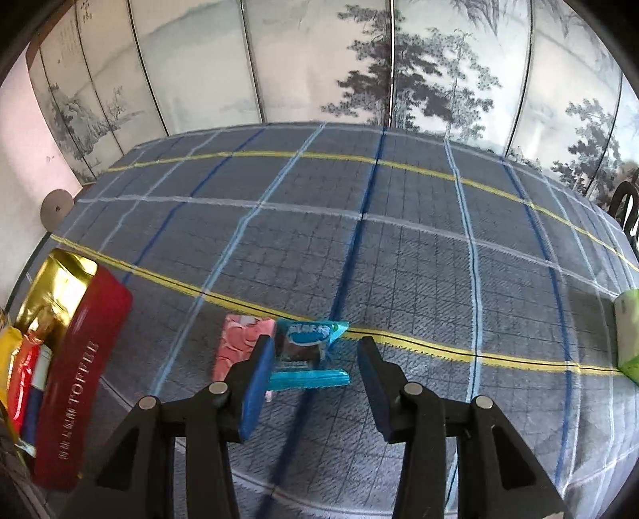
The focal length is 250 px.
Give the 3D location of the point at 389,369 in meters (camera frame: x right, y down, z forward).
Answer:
(0.029, 0.036, 0.086)

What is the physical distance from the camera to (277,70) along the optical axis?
0.629m

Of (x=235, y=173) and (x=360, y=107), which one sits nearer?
(x=235, y=173)

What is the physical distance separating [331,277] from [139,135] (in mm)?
1386

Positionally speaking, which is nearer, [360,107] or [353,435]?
[353,435]

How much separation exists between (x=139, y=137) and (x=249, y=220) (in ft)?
4.258

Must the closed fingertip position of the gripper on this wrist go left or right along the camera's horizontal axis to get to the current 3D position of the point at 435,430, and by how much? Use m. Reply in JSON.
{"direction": "right", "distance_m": 0.033}

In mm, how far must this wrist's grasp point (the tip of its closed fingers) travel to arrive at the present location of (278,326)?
24

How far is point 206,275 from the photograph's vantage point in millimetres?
187

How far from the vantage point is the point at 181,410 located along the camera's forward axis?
6.4 centimetres

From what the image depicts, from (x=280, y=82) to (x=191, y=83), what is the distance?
38.8cm

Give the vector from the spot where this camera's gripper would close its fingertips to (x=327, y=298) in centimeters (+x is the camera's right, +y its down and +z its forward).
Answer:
(0.8, -2.2, 3.8)

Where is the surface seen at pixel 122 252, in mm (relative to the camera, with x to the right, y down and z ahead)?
(-222, -28, 218)

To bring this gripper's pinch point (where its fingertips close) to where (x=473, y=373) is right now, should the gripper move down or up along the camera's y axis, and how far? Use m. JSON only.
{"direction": "down", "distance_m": 0.026}

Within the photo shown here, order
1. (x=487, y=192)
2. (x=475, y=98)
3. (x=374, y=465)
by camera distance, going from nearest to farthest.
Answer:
(x=374, y=465) → (x=487, y=192) → (x=475, y=98)

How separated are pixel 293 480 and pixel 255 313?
0.365ft

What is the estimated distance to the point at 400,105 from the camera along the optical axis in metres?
0.624

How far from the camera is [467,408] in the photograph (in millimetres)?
63

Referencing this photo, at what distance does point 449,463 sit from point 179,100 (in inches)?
49.40

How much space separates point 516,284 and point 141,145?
2.600 ft

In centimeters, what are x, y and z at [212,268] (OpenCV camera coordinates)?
(-8.4, -0.7, 19.1)

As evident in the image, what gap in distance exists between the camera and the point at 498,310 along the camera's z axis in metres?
0.147

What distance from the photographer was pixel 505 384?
0.379 ft

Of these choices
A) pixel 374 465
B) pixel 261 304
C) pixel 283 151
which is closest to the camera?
pixel 374 465

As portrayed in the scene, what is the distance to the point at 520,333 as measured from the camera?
134 millimetres

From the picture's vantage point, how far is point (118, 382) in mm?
134
